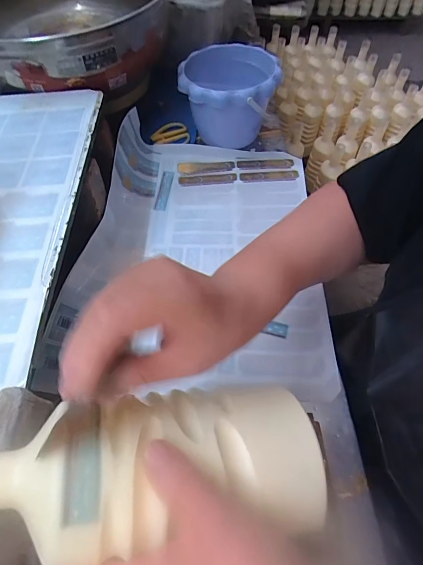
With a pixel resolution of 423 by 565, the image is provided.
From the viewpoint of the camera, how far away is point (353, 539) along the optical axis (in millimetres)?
284

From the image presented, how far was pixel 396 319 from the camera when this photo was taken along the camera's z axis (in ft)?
0.925

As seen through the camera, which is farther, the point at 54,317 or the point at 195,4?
the point at 195,4

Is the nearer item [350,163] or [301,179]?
[301,179]

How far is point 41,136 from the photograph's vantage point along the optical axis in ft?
1.369

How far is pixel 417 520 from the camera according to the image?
0.264 metres

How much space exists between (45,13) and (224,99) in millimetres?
376

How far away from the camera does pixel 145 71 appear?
1.784ft

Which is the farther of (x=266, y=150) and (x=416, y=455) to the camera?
(x=266, y=150)

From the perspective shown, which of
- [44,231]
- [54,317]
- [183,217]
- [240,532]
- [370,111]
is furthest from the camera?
[370,111]

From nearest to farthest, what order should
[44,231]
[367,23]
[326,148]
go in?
1. [44,231]
2. [326,148]
3. [367,23]

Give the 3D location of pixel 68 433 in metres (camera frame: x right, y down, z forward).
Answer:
(-0.082, 0.086, 0.201)

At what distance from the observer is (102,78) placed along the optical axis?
482 mm

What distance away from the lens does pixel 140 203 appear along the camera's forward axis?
1.729 feet

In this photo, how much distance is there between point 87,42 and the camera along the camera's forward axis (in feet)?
1.401

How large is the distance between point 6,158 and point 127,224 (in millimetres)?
163

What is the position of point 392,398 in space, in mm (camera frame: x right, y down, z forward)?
(138, 89, 269)

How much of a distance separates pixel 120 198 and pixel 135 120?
0.125 m

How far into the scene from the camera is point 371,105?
51.63 inches

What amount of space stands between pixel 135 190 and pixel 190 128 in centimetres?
16.8

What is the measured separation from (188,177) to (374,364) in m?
0.389

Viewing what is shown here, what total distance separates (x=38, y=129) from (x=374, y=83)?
136.6cm

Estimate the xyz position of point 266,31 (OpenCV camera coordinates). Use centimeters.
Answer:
(24.5, -111.9, 156.7)
